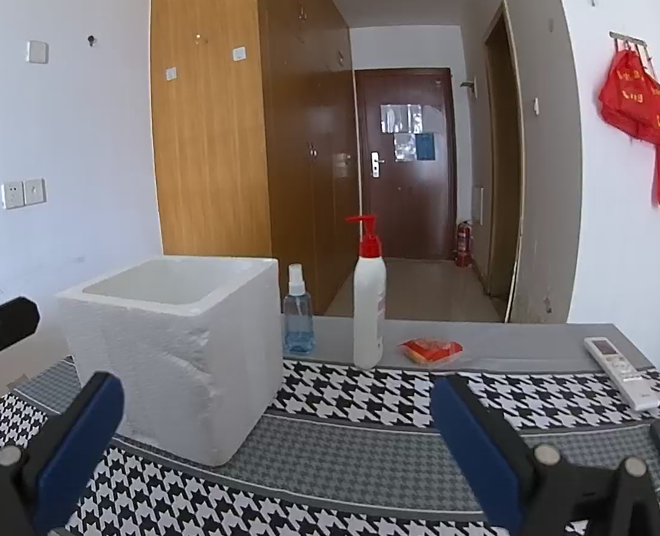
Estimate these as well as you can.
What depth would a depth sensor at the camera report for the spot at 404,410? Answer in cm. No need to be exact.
about 39 centimeters
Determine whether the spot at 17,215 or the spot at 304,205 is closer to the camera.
the spot at 17,215
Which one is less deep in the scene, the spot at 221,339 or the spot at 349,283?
the spot at 221,339
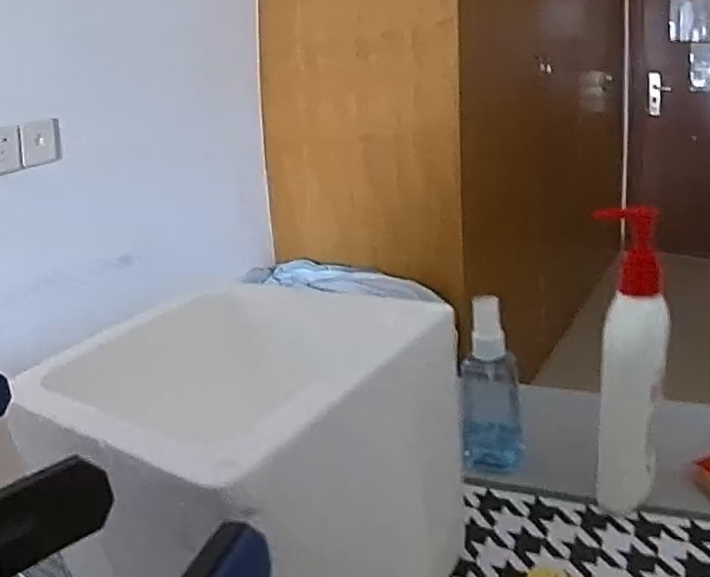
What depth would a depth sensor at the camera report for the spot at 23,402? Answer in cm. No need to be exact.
about 27 centimeters
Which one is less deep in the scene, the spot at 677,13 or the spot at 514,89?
the spot at 514,89
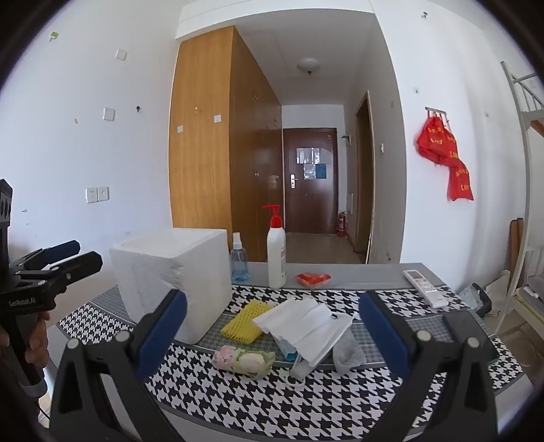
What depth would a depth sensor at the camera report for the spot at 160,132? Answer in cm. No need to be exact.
about 142 centimeters
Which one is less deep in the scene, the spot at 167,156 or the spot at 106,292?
the spot at 106,292
